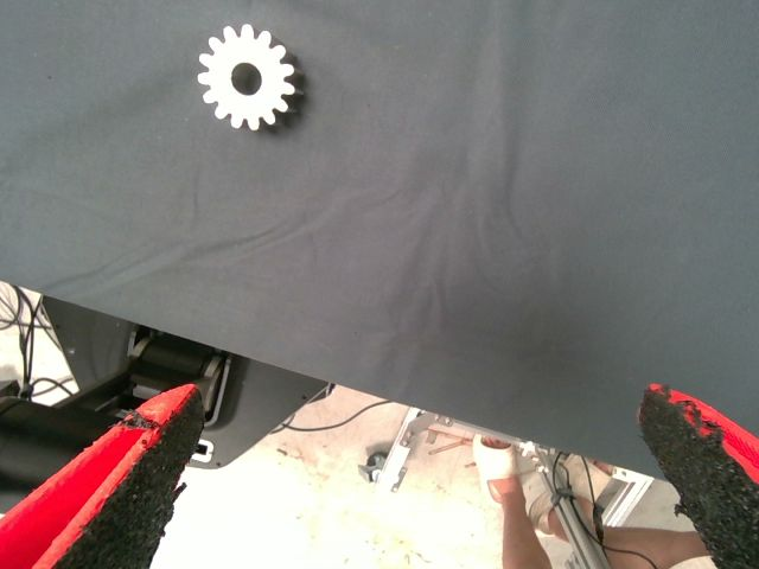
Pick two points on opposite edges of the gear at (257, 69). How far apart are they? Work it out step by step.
True size ~ 5.1 cm
Opposite edges: (211, 103), (285, 49)
Apparent size = sqrt((285 - 211)**2 + (103 - 49)**2) = 92 px
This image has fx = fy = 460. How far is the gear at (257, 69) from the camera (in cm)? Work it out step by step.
Depth = focal length * true size / apparent size = 460 * 5.1 / 92 = 25.5 cm
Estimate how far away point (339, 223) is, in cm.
29.2
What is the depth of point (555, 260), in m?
0.307
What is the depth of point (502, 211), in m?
0.296
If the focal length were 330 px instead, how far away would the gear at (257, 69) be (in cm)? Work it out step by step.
Depth = focal length * true size / apparent size = 330 * 5.1 / 92 = 18.3 cm
